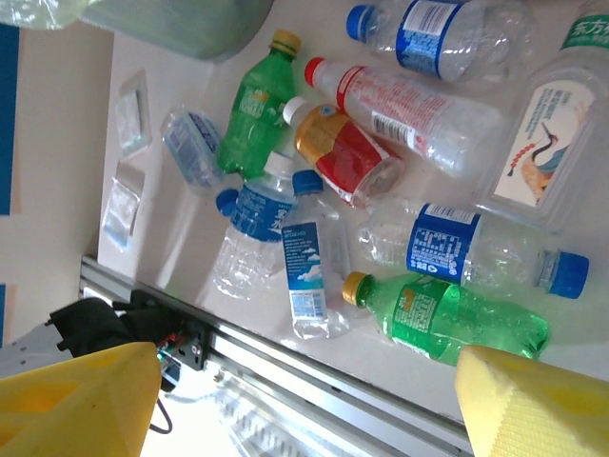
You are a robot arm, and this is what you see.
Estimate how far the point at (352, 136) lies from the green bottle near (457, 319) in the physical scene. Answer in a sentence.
Between the green bottle near (457, 319) and the point at (352, 136), the distance is 0.169 meters.
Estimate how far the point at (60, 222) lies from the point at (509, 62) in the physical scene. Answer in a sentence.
Between the point at (509, 62) and the point at (60, 222), the distance is 0.773 meters.
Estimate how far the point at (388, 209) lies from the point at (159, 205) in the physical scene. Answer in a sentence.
Between the point at (159, 205) and the point at (388, 209), the distance is 0.420 meters.
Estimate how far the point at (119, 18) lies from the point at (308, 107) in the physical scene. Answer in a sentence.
Between the point at (308, 107) and the point at (119, 18), the distance is 0.208 meters.
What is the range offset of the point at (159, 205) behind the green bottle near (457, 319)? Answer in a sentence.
The point at (159, 205) is farther from the camera than the green bottle near (457, 319) by 0.325 meters.
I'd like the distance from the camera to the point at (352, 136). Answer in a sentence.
The distance between the lens and the point at (352, 136) is 0.322 meters.
